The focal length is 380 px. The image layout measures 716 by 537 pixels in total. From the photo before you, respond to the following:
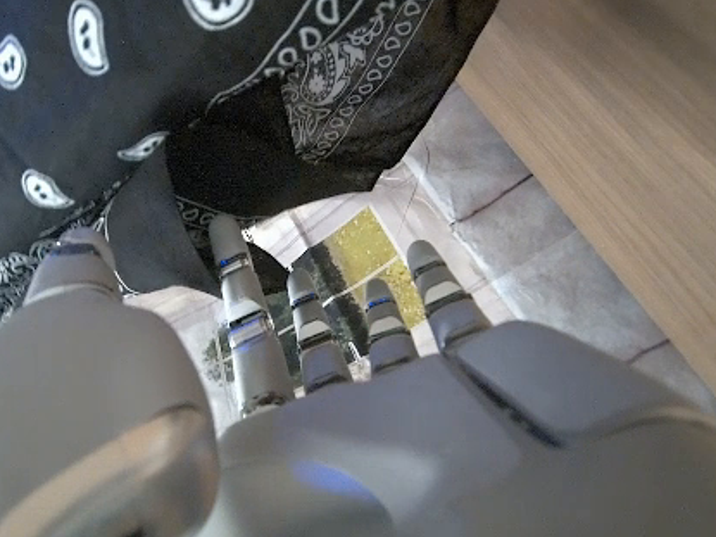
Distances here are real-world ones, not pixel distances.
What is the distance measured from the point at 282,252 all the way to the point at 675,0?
0.404 meters

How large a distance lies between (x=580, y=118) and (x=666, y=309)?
15.5 cm

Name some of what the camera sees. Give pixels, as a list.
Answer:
- cloth (166,57)

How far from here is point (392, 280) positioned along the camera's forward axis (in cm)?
46.5

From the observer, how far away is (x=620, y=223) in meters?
0.349

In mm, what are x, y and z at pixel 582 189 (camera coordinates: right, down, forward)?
(181, -60, 374)

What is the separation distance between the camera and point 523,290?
1.382 feet

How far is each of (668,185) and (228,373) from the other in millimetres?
418

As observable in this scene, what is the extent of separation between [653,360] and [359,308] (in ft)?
0.842

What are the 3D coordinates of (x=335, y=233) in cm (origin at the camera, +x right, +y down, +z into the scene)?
(-3.4, -4.0, 50.7)

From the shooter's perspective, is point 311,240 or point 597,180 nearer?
point 597,180

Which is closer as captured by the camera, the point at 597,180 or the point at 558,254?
the point at 597,180

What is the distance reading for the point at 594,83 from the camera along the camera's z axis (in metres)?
0.290

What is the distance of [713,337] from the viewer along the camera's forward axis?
1.045 ft

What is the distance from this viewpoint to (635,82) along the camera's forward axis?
0.259 meters

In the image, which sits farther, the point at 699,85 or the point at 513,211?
the point at 513,211

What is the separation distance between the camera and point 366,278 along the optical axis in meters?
0.475

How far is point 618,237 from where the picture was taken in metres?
0.362
